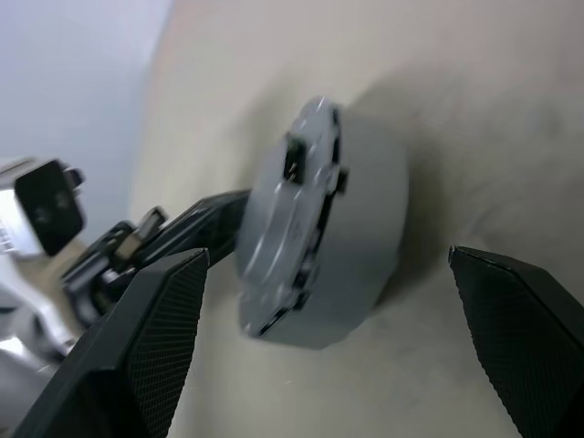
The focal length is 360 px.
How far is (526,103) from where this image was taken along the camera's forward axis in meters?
0.10

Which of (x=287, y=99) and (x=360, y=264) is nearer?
(x=360, y=264)

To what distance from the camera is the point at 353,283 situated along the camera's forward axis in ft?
0.36

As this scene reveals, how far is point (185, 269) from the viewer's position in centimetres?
8.4

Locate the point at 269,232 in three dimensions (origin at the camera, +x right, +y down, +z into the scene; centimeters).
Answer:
(-0.6, 0.4, 11.8)

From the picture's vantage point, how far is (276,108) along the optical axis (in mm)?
238

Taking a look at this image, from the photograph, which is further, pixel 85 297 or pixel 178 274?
pixel 85 297

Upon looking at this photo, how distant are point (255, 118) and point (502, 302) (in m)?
0.21

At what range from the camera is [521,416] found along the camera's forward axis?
0.236ft

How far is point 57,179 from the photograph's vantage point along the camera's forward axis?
0.19 metres

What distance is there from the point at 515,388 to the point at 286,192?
0.08 m

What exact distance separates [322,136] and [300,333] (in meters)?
0.07

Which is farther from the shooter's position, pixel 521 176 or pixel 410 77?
pixel 410 77

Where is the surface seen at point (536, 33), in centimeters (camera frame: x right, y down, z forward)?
(7.4, -5.5, 10.6)

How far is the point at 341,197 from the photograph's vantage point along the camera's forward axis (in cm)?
10.2

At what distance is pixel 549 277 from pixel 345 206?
0.05 metres

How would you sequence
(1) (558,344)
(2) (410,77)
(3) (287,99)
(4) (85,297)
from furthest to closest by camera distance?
(3) (287,99)
(4) (85,297)
(2) (410,77)
(1) (558,344)

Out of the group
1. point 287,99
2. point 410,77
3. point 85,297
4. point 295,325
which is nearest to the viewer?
point 295,325

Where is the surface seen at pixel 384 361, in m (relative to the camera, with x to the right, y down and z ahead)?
(0.035, 0.052, 0.131)

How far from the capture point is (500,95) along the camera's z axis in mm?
111

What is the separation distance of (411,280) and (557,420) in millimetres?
65

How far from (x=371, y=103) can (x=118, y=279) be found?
0.15 metres

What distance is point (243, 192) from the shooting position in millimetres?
191
